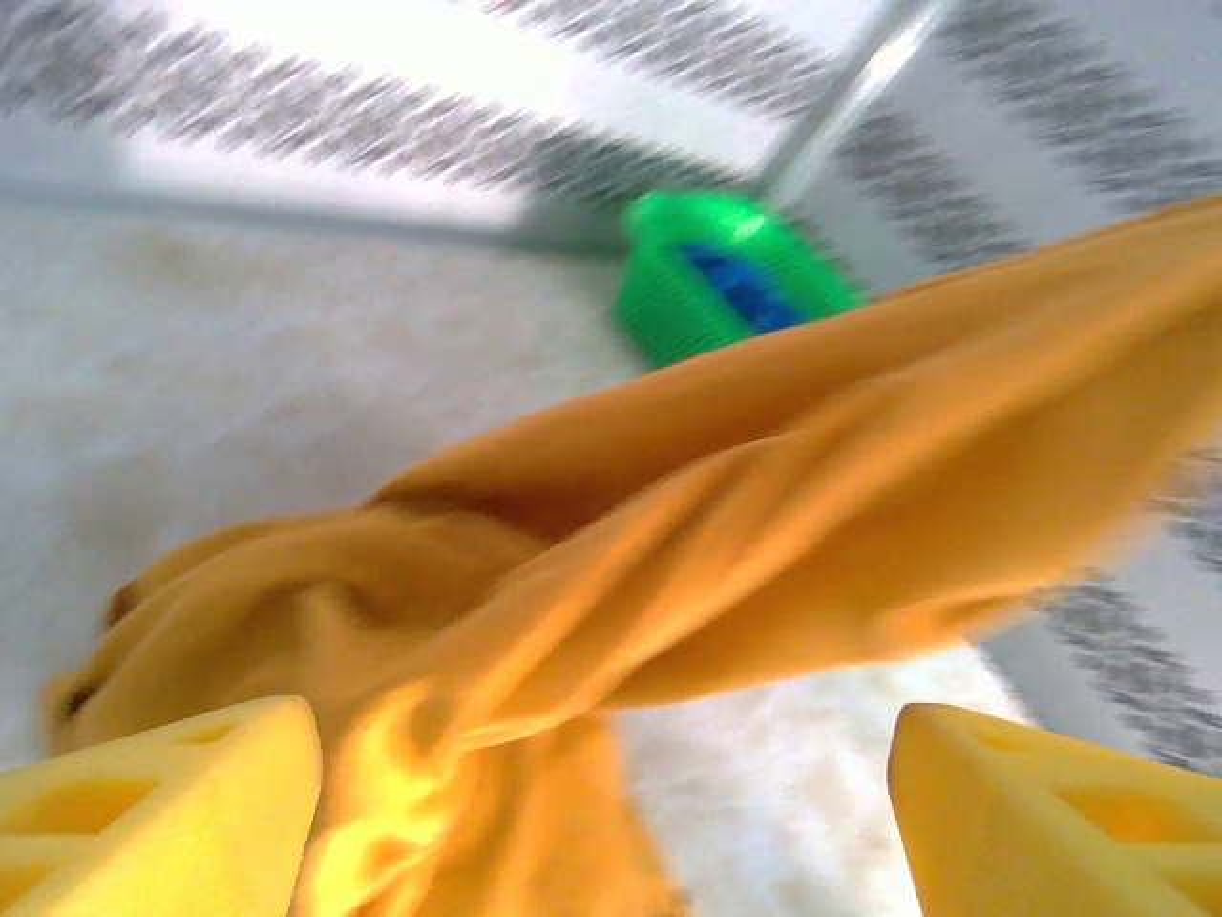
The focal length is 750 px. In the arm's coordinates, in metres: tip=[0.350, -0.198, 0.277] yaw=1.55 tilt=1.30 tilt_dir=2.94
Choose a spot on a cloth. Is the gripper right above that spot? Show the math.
Cloth: at (842, 491)
Where the gripper would land: below the image
Error right in the image ≈ 0.068 m
Error up in the image ≈ 0.079 m
Image right, in the arm's axes = (cos(yaw), sin(yaw)) = (cos(1.55), sin(1.55)) = (0.021, 1.000)
Image up, in the arm's axes = (-sin(yaw), cos(yaw)) = (-1.000, 0.021)
Move = error right * image right + error up * image up = 0.068 * (0.021, 1.000) + 0.079 * (-1.000, 0.021) = (-0.078, 0.070) m
New position = tip + move = (0.350, -0.198) + (-0.078, 0.070) = (0.272, -0.128) m
Distance to move = sqrt((-0.078)^2 + 0.070^2) = 0.105 m
Lined up (within 0.02 m)? 0.105 >= 0.02, so no
